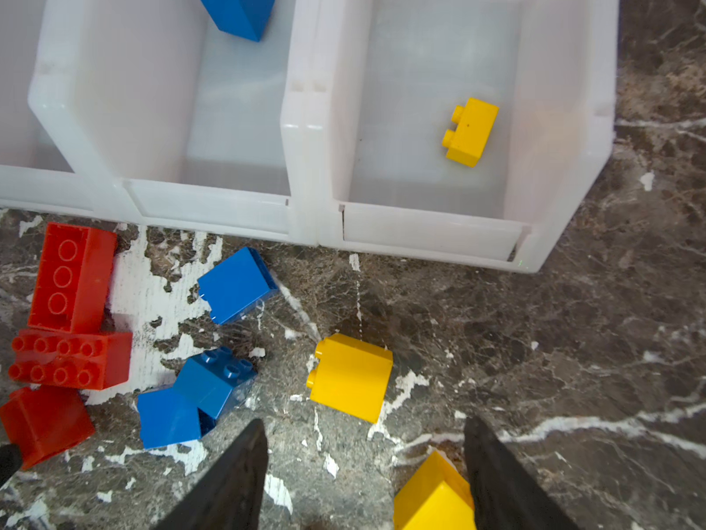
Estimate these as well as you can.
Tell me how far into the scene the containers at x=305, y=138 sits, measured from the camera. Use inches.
5.1 in or so.
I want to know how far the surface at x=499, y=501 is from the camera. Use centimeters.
6.8 cm from the camera.
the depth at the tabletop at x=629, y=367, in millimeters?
Approximately 172 mm.
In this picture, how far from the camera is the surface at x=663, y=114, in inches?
About 7.1 in from the camera.
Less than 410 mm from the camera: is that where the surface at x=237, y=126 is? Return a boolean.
True
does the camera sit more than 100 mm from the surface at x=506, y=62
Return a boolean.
True
